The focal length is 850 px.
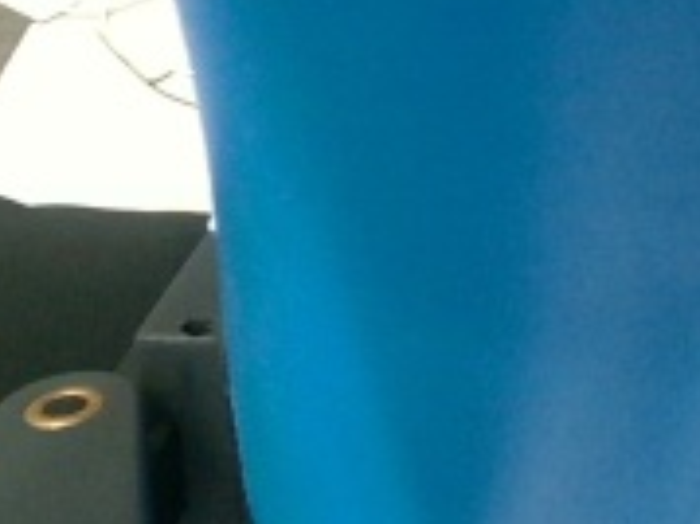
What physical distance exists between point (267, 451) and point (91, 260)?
0.364 metres

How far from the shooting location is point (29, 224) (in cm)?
42.1

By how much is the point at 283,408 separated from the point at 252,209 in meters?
0.016

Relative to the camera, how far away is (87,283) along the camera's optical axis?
1.324 ft

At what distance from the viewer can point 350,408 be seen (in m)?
0.057

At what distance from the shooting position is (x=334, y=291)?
0.051 m

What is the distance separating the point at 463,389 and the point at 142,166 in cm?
159.1

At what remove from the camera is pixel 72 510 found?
0.218ft

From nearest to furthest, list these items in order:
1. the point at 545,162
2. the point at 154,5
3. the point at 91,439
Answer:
1. the point at 545,162
2. the point at 91,439
3. the point at 154,5

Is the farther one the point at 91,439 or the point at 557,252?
the point at 91,439

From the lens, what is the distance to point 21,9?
200.1 cm

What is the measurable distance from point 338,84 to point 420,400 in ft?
0.070

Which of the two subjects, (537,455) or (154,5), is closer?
(537,455)

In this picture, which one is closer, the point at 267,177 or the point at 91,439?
the point at 267,177

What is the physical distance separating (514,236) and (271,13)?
17 millimetres

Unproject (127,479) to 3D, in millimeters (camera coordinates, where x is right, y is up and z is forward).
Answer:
(-17, -17, 69)

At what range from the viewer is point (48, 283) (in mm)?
401

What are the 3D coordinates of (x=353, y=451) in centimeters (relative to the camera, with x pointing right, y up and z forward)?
(0.0, -1.3, 5.9)

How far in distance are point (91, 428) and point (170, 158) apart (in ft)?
5.101

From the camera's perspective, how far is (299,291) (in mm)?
53

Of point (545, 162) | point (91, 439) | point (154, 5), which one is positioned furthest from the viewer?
point (154, 5)

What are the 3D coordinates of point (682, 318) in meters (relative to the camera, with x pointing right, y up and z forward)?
(0.019, -0.003, 0.047)

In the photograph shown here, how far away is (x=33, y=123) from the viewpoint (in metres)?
1.718
